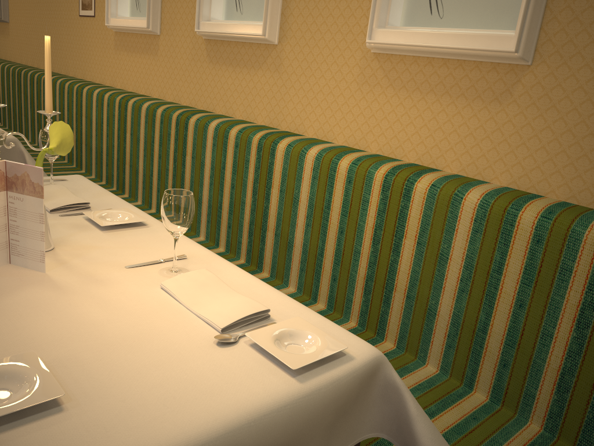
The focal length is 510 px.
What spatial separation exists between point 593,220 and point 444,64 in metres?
0.78

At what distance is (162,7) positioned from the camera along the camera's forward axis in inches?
129

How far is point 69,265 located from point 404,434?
955mm

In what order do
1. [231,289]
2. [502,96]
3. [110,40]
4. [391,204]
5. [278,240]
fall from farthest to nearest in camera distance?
[110,40] > [278,240] > [391,204] > [502,96] > [231,289]

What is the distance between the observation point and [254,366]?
102 centimetres

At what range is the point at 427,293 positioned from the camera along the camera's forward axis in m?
1.85

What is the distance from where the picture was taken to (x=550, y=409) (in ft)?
5.15

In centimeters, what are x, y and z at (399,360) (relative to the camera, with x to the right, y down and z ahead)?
(38, 51, 189)

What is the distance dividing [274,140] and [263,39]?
54cm

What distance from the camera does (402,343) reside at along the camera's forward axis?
195 centimetres

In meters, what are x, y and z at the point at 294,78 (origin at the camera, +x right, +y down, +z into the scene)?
(-0.01, -0.70, 2.48)

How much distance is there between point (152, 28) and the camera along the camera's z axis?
10.9 ft

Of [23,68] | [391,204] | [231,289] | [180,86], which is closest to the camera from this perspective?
[231,289]

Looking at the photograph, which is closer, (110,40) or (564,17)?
(564,17)

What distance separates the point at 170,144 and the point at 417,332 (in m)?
1.88

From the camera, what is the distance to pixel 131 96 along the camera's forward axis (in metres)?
3.46

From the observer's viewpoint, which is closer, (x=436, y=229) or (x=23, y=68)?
(x=436, y=229)

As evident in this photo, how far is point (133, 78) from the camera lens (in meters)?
3.69

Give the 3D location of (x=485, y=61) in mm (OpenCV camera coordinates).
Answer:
(650, -558, 1775)

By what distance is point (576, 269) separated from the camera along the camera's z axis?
1.47m

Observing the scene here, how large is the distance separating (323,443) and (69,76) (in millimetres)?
4359

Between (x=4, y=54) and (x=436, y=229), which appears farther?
(x=4, y=54)

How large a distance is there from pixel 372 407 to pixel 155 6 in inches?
117
